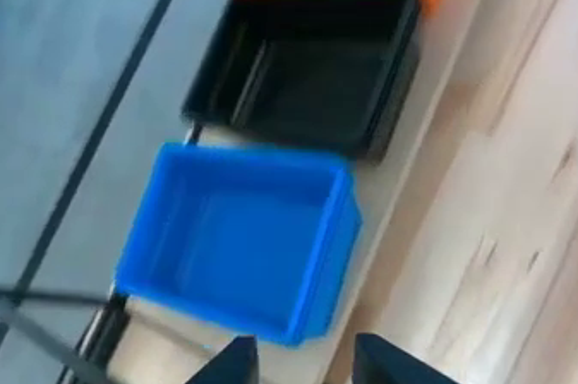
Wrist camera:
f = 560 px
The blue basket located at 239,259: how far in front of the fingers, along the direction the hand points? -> 30.7cm
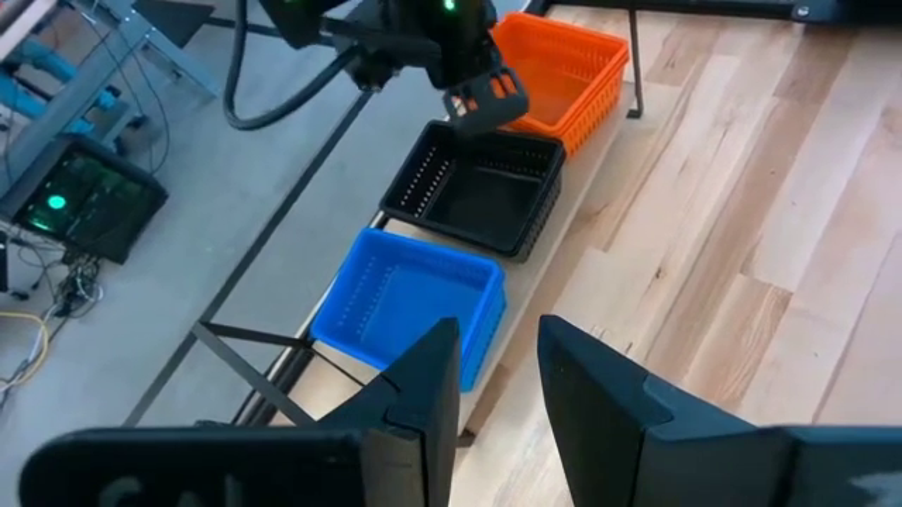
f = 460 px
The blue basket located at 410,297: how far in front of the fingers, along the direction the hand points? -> 32.5cm
